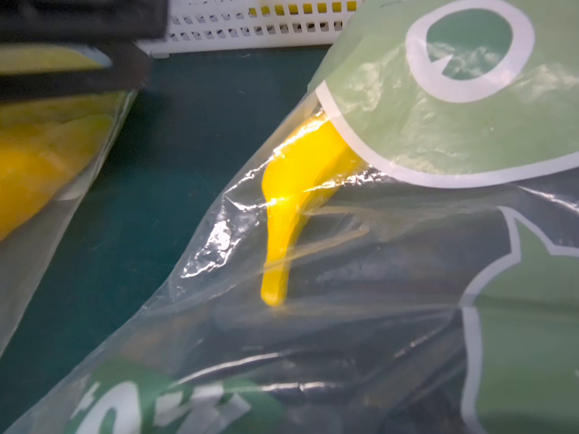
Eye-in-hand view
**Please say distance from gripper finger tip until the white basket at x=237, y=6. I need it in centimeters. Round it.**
The gap is 25 centimeters.

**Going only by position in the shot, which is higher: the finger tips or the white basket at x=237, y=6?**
The white basket at x=237, y=6 is higher in the shot.

